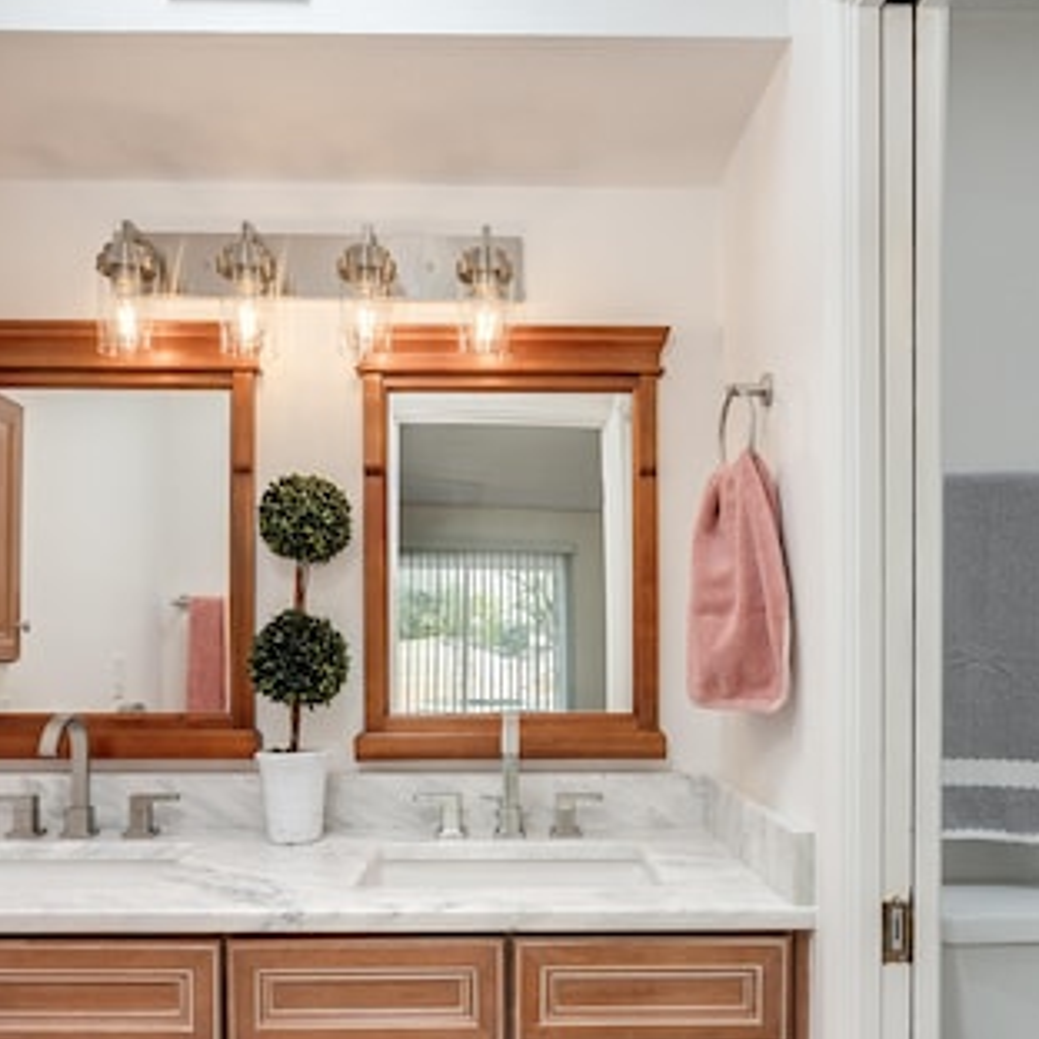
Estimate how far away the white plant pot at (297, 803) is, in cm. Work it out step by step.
Opposite edges: (292, 750), (292, 846)
Real size ≈ 17.8 cm
Size in pixels = 846 − 750 = 96 px
Focal length ≈ 1210 px
Depth = focal length × real size ÷ size in pixels = 1210 × 17.8 ÷ 96 = 224.4 cm
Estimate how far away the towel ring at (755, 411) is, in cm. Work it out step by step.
Opposite edges: (771, 373), (721, 460)
Real size ≈ 16.9 cm
Size in pixels = √((771 − 721)² + (460 − 373)²) = 100 px
Depth = focal length × real size ÷ size in pixels = 1210 × 16.9 ÷ 100 = 204.5 cm
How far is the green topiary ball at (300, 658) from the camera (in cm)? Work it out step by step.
Opposite edges: (249, 658), (350, 658)
Real size ≈ 19.1 cm
Size in pixels = 350 − 249 = 101 px
Depth = focal length × real size ÷ size in pixels = 1210 × 19.1 ÷ 101 = 228.8 cm
